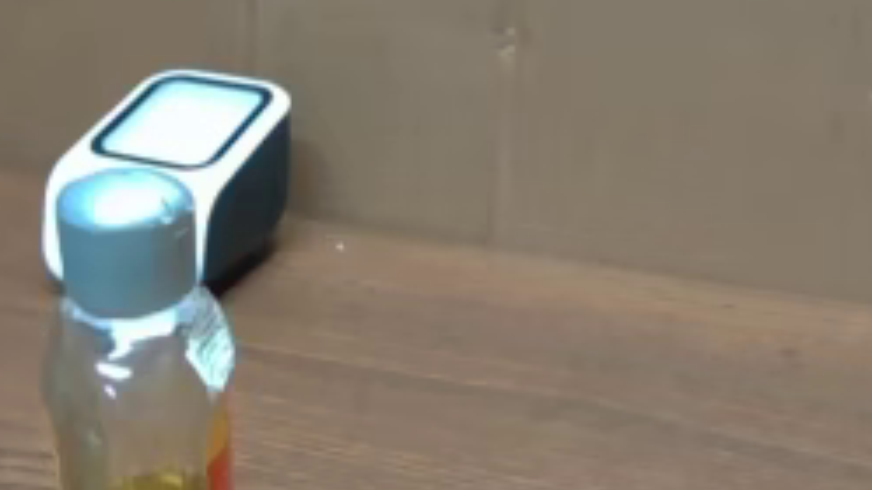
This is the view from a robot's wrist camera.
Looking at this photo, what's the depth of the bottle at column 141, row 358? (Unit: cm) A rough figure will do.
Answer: Its depth is about 26 cm.
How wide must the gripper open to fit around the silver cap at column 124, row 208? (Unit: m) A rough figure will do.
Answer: 0.03 m, roughly.
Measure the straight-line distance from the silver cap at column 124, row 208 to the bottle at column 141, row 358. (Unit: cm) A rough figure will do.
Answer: Straight line: 4 cm.
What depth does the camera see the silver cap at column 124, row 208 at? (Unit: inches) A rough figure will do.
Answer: Somewhere near 10 in.
